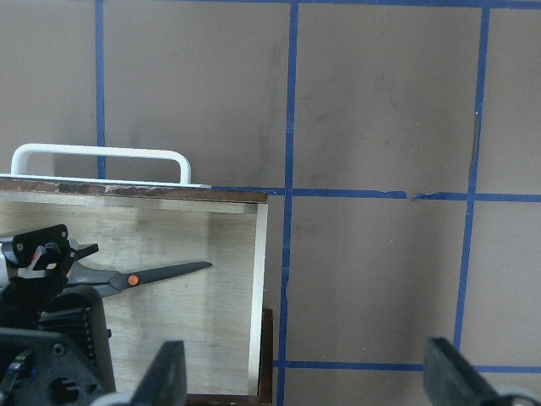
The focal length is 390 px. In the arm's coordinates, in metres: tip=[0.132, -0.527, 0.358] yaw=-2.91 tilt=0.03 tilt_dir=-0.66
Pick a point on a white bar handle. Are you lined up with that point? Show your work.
White bar handle: at (27, 150)
Spot straight below the gripper: (287, 228)
Gap right in the image ≈ -0.245 m
Gap up in the image ≈ 0.096 m
Image right, in the arm's axes = (cos(yaw), sin(yaw)) = (cos(-2.91), sin(-2.91)) = (-0.973, -0.230)
Image up, in the arm's axes = (-sin(yaw), cos(yaw)) = (0.230, -0.973)
Move = gap right * image right + gap up * image up = -0.245 * (-0.973, -0.230) + 0.096 * (0.230, -0.973) = (0.260, -0.037) m
New position = tip + move = (0.132, -0.527) + (0.260, -0.037) = (0.392, -0.564) m
Length of the move = sqrt(0.260^2 + (-0.037)^2) = 0.263 m
Lined up (within 0.02 m)? 0.263 >= 0.02, so no
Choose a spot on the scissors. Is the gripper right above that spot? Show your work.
Scissors: at (110, 282)
Spot straight below the gripper: (287, 228)
Gap right in the image ≈ -0.178 m
Gap up in the image ≈ -0.035 m
Image right, in the arm's axes = (cos(yaw), sin(yaw)) = (cos(-2.91), sin(-2.91)) = (-0.973, -0.230)
Image up, in the arm's axes = (-sin(yaw), cos(yaw)) = (0.230, -0.973)
Move = gap right * image right + gap up * image up = -0.178 * (-0.973, -0.230) + (-0.035) * (0.230, -0.973) = (0.165, 0.075) m
New position = tip + move = (0.132, -0.527) + (0.165, 0.075) = (0.297, -0.452) m
Length of the move = sqrt(0.165^2 + 0.075^2) = 0.181 m
Lined up (within 0.02 m)? 0.181 >= 0.02, so no
